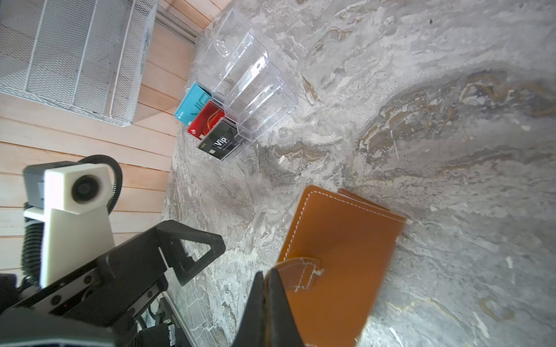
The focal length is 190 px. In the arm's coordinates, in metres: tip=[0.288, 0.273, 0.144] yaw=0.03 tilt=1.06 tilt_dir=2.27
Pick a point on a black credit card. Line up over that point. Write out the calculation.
Black credit card: at (221, 140)
Going straight down, the gripper lands at: (366, 257)
Error right in the picture ≈ -0.207 m
Error up in the picture ≈ 0.168 m
Picture right, in the arm's axes = (cos(yaw), sin(yaw)) = (cos(0.03), sin(0.03)) = (1.000, 0.030)
Picture up, in the arm's axes = (-sin(yaw), cos(yaw)) = (-0.030, 1.000)
Move = error right * picture right + error up * picture up = -0.207 * (1.000, 0.030) + 0.168 * (-0.030, 1.000) = (-0.212, 0.162) m
Target = tip + move = (0.288, 0.273) + (-0.212, 0.162) = (0.076, 0.435) m
Distance to move = sqrt((-0.212)^2 + 0.162^2) = 0.267 m
Lined up before the move (within 0.02 m)? 0.267 >= 0.02, so no
